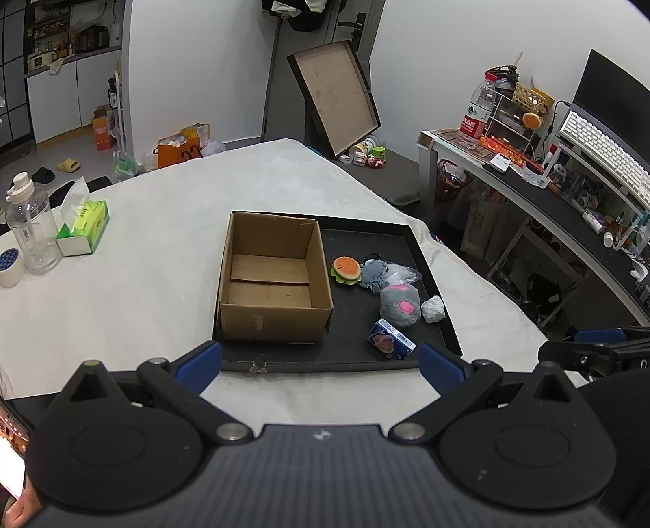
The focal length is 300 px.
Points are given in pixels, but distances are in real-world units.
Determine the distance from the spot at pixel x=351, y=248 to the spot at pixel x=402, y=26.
106.8 cm.

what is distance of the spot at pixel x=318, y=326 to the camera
41.8 cm.

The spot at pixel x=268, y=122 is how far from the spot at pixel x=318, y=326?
187.5 cm.

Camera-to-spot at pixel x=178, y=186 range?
72.5 cm.

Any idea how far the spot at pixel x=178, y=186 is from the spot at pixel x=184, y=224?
17.7 cm.

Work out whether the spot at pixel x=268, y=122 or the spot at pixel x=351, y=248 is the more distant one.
The spot at pixel x=268, y=122.

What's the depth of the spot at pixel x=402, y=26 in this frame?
93.8 cm.

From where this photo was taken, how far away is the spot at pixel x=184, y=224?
62.3 cm.

